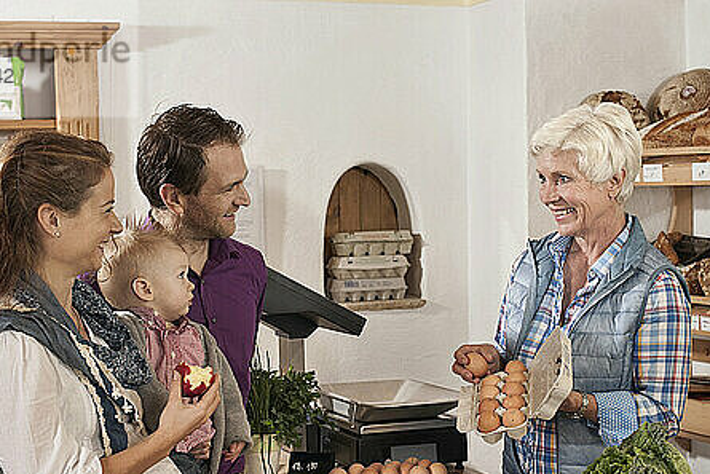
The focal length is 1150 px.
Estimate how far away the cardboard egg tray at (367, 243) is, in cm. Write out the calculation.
Edges: (330, 244), (413, 242)
True span ≈ 32.7 cm
Span in the image = sqrt((413 - 330)^2 + (244 - 242)^2) = 83 px
Depth = focal length * true span / span in the image = 1150 * 32.7 / 83 = 453.1 cm
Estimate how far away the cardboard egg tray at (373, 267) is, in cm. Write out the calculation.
Edges: (327, 268), (409, 265)
True span ≈ 32.2 cm
Span in the image = sqrt((409 - 327)^2 + (268 - 265)^2) = 82 px
Depth = focal length * true span / span in the image = 1150 * 32.2 / 82 = 451.6 cm
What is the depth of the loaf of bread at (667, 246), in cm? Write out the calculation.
Edges: (654, 240), (679, 263)
True span ≈ 11.4 cm
Span in the image = sqrt((679 - 654)^2 + (263 - 240)^2) = 34 px
Depth = focal length * true span / span in the image = 1150 * 11.4 / 34 = 385.6 cm
